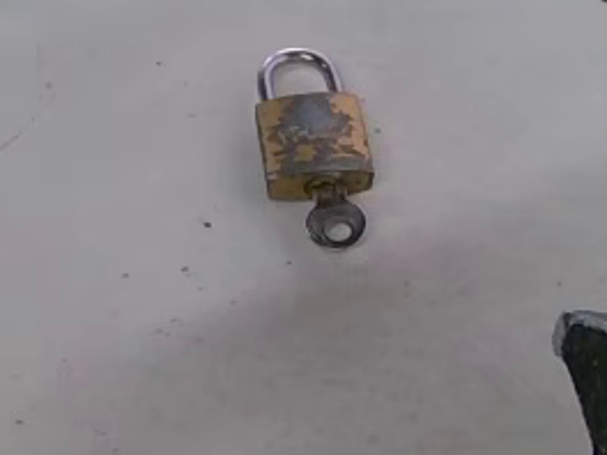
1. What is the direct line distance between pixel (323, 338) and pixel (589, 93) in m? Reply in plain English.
About 0.088 meters.
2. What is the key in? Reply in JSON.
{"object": "key", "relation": "in", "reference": "padlock"}
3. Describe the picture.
A worn brass padlock with a key in it lies on a pale, speckled surface, with part of a dark object at the lower right edge.
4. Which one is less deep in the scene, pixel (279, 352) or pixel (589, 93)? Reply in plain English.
I'd say pixel (279, 352).
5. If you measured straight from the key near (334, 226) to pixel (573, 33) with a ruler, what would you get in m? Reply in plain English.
They're about 0.079 meters apart.
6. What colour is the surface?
Greyish white
